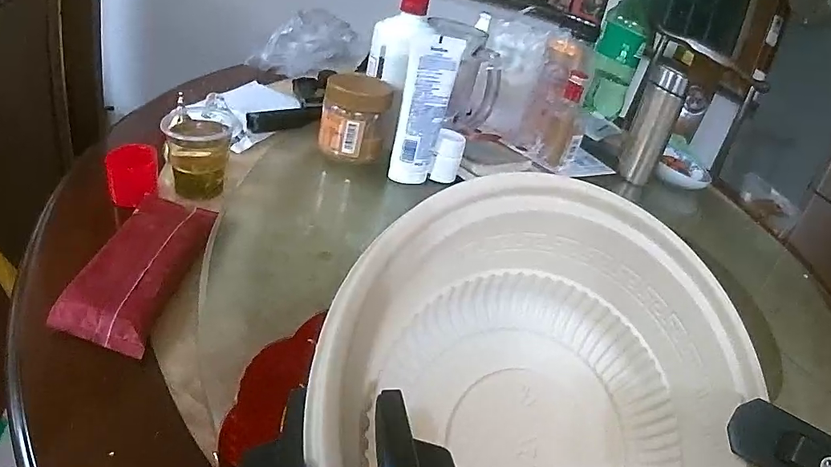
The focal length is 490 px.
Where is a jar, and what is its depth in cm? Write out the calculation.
Location: (355, 118)
Edges: (321, 112), (388, 124)
Size in the image = √((388 - 321)² + (124 - 112)²) = 68 px
Actual size ≈ 6.7 cm
Depth = focal length · actual size / size in the image = 490 · 6.7 / 68 = 48.3 cm
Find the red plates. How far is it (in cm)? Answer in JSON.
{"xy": [271, 391], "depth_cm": 22.7}
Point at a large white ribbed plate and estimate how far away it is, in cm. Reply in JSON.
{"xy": [536, 375], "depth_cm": 14.7}
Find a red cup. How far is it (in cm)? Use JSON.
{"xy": [131, 172], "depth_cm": 42.7}
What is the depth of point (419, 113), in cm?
44.6
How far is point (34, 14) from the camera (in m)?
1.02
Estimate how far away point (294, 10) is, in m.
1.50
